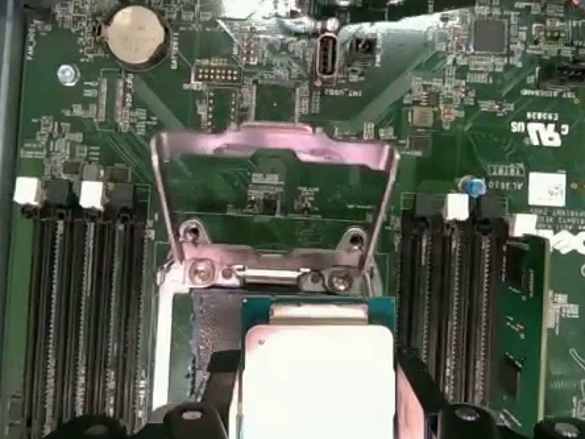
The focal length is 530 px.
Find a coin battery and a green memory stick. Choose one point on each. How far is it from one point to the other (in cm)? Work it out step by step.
Coin battery: pixel (135, 36), depth ≈ 17.6 cm
Green memory stick: pixel (521, 334), depth ≈ 15.8 cm
Difference in the image plane ≈ 15.5 cm
Depth difference = 17.6 − 15.8 = 1.8 cm
Total distance = √(difference in the image plane² + depth difference²) = √(15.5² + 1.8²) = 15.6 cm
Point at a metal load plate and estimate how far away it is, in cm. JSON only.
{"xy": [278, 181], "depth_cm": 18.1}
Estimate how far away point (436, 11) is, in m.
0.18
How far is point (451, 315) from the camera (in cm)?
17.6
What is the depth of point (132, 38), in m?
0.18
